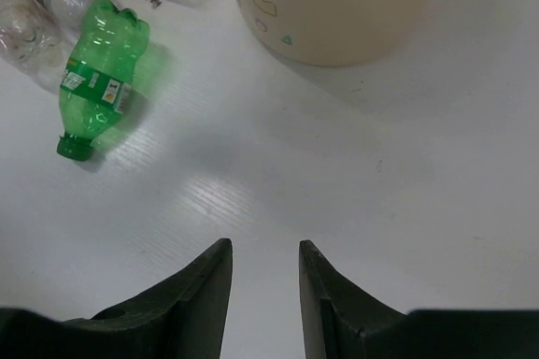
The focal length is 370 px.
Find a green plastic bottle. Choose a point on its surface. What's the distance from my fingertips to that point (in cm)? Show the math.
Where the fingertips would meet: pixel (263, 248), depth ~ 14.9 cm
Green plastic bottle: pixel (115, 37), depth ~ 35.3 cm
Forward = object depth - fingertip depth = 35.3 - 14.9 = 20.4 cm
Right of the fingertips ~ -15.2 cm
Down from the fingertips ~ -17.8 cm
Distance = sqrt(forward**2 + right**2 + down**2) = sqrt(20.4**2 + (-15.2)**2 + (-17.8)**2) = 31.0 cm
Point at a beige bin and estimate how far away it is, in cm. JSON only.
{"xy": [319, 21], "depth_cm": 33.0}
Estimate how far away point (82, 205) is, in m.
0.382
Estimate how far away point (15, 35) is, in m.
0.355
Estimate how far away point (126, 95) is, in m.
0.377
